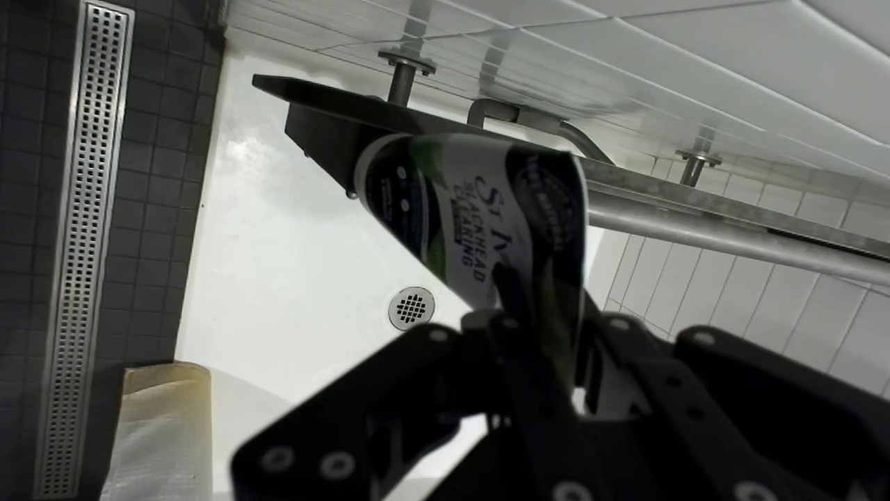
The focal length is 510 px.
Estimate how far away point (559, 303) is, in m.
0.14
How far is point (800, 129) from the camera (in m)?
0.34
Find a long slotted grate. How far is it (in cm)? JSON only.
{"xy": [106, 19], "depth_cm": 83.0}
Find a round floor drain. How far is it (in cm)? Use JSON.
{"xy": [412, 305], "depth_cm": 123.7}
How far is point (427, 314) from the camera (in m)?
1.27
